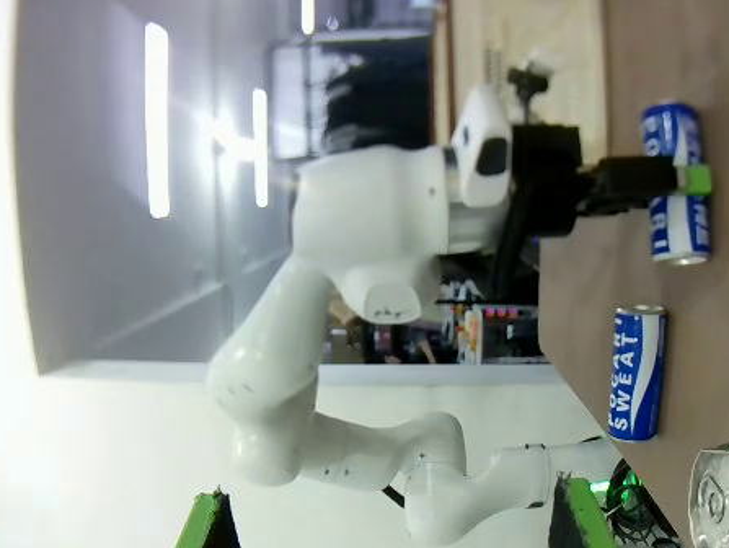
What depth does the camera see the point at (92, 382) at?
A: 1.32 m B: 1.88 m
B
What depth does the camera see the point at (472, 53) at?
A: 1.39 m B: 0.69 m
B
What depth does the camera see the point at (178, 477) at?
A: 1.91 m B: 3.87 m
A
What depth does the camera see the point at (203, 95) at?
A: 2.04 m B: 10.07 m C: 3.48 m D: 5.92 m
C
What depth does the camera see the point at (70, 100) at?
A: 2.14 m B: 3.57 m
A
